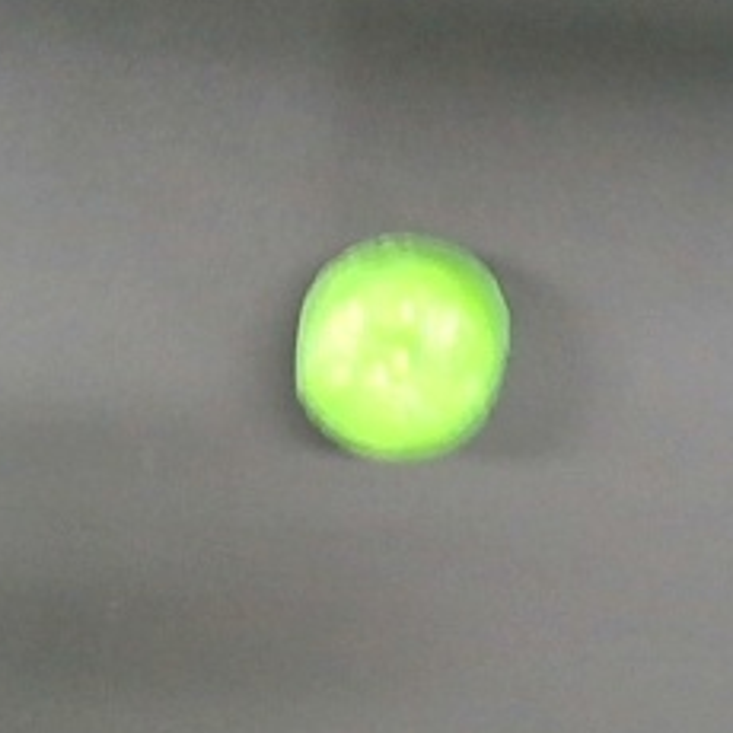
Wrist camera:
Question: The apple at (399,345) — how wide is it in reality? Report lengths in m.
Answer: 0.069 metres

